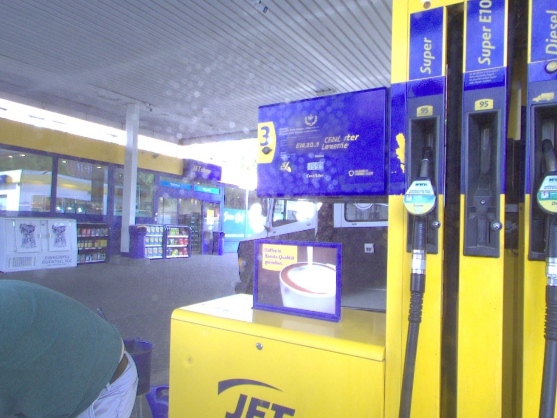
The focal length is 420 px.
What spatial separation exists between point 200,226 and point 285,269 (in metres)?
14.0

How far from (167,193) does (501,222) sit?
559 inches

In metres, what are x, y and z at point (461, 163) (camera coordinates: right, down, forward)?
(0.49, -0.12, 1.17)

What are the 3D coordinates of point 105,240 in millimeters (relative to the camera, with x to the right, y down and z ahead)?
(-5027, 885, 11781)

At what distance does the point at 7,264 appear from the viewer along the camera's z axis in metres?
8.96

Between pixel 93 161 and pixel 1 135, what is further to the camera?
pixel 93 161

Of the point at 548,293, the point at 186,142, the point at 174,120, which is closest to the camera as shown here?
the point at 548,293

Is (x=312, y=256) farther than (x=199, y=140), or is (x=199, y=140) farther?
(x=199, y=140)

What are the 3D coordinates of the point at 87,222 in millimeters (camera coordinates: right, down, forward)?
(-5337, 366, 11308)

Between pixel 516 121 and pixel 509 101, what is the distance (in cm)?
17

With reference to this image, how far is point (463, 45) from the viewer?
4.48 feet

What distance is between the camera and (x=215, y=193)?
17.1 meters

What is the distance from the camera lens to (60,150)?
10.9m

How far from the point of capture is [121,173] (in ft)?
49.0

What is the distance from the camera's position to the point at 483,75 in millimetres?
1328

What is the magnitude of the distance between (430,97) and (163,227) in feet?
43.4

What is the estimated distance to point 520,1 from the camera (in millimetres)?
1065

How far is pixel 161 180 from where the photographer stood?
14.4m

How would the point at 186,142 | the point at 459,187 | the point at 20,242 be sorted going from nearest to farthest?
the point at 459,187 < the point at 20,242 < the point at 186,142

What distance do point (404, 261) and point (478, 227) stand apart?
162 inches

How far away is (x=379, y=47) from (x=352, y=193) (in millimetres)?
496

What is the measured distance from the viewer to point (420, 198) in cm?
123

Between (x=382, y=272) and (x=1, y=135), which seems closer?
(x=382, y=272)
